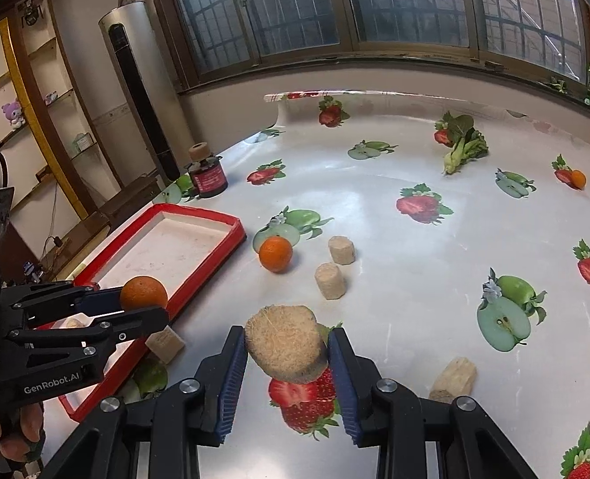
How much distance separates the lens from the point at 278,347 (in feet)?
0.358

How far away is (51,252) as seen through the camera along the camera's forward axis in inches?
57.51

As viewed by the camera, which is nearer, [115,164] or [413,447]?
[413,447]

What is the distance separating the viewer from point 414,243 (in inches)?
11.00

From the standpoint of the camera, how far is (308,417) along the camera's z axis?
16.9cm

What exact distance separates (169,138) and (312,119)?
1585mm

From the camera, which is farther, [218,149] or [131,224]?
[218,149]

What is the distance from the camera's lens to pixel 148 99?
5.012 ft

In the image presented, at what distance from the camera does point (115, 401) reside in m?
0.059

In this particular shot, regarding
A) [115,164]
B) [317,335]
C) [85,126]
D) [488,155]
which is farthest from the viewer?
[115,164]

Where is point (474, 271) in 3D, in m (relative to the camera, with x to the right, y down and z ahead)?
(0.183, 0.028, 0.234)

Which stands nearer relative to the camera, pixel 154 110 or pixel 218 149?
pixel 154 110

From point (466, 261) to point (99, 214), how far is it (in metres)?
2.190

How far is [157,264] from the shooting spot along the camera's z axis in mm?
339

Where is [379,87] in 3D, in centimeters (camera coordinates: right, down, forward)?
(41.3, -74.9, 114.3)

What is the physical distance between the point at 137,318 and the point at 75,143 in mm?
2127

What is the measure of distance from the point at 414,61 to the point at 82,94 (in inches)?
86.63

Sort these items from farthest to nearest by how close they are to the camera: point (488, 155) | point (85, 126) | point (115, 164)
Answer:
point (115, 164), point (85, 126), point (488, 155)

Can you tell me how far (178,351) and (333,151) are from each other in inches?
16.74

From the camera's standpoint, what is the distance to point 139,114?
158.1 centimetres

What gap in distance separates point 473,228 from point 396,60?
1.121m

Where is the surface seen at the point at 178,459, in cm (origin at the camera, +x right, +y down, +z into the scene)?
(-2.7, 5.1, 4.4)

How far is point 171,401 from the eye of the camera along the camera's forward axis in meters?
0.065
